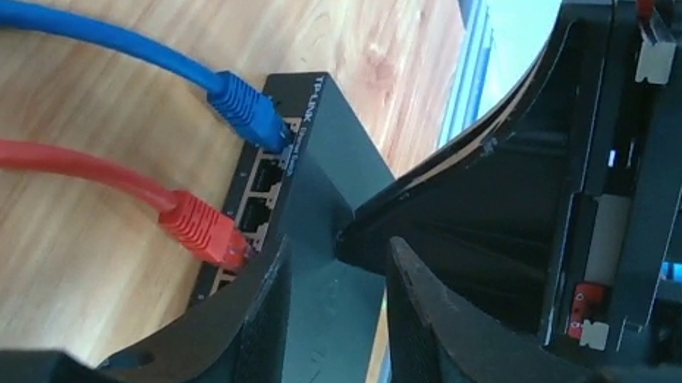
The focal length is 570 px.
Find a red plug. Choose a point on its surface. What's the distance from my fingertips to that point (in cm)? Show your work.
Where the fingertips would meet: pixel (337, 251), depth ≈ 14.9 cm
Red plug: pixel (195, 223), depth ≈ 15.8 cm
Ahead = object depth − fingertip depth = 15.8 − 14.9 = 0.9 cm
Right of the fingertips ≈ -3.9 cm
Down from the fingertips ≈ -0.6 cm
Total distance = √(ahead² + right² + down²) = √(0.9² + (-3.9)² + (-0.6)²) = 4.0 cm
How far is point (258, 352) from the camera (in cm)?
9.0
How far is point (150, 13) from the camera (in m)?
0.161
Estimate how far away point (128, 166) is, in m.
0.156
